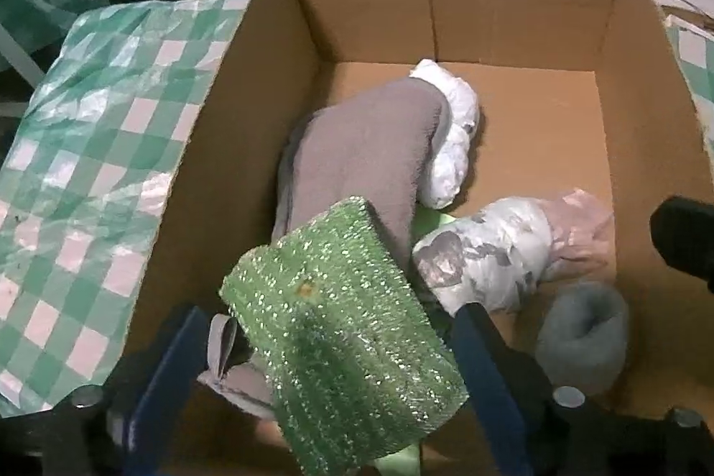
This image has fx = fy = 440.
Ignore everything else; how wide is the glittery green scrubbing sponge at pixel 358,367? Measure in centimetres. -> Around 6.6 cm.
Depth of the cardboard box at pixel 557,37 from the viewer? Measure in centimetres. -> Around 25.9 cm.
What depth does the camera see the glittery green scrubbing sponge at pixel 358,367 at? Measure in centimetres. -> Around 15.8 cm.
